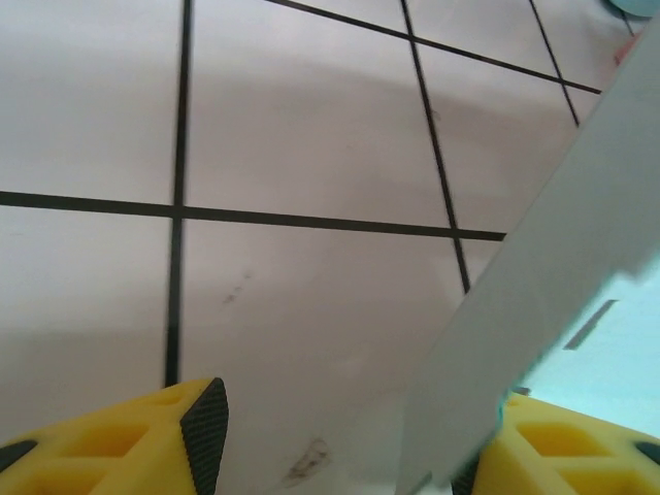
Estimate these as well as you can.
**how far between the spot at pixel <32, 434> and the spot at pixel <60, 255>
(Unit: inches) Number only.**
2.0

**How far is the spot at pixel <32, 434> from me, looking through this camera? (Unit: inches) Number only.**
2.6

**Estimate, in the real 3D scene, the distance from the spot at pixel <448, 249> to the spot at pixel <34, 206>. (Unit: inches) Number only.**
5.1

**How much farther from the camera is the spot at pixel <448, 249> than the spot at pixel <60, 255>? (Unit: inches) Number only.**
1.9

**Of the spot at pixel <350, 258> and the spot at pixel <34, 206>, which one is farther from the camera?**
spot at pixel <350, 258>

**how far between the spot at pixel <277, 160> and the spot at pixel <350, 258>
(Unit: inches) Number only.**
1.6

